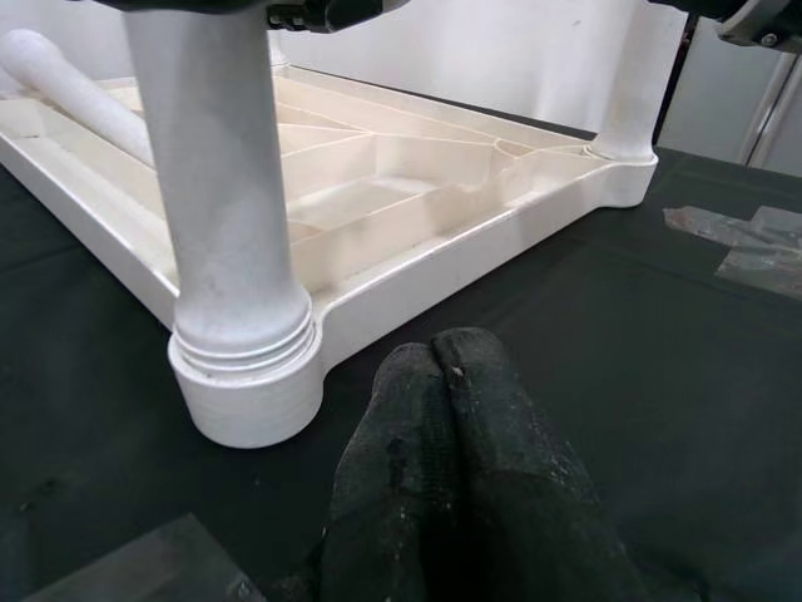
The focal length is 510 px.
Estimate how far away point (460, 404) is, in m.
0.071
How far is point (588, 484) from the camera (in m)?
0.061
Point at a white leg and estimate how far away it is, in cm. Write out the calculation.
Location: (656, 28)
Endpoints: (615, 77), (665, 89)
Size in the image = sqrt((665 - 615)^2 + (89 - 77)^2) = 51 px
Real size: about 2.8 cm
Depth = focal length * real size / size in the image = 510 * 2.8 / 51 = 28.0 cm
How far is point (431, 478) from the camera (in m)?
0.061
